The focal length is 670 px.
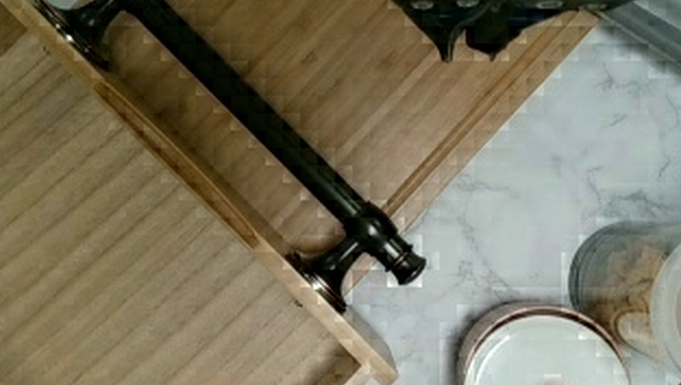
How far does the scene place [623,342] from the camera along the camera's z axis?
467 millimetres

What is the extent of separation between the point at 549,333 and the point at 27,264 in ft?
1.225

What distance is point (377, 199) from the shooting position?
1.640 ft

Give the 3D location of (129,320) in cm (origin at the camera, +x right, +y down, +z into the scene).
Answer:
(-15.3, 9.3, 49.1)

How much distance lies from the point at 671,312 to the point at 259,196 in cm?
27.9

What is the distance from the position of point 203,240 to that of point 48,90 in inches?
6.22

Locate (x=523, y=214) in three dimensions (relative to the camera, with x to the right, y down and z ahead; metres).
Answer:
(0.139, 0.016, 0.511)

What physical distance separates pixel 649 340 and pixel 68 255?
15.35 inches

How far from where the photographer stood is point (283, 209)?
19.56 inches

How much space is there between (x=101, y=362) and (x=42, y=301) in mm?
62

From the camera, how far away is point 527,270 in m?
0.511

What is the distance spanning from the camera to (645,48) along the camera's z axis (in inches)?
20.11

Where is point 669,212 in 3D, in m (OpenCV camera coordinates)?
(0.248, 0.015, 0.512)

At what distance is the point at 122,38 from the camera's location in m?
0.495

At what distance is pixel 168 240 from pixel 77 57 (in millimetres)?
147

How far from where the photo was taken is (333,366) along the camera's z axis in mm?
481

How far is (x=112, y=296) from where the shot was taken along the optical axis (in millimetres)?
491

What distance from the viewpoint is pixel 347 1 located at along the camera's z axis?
19.68 inches
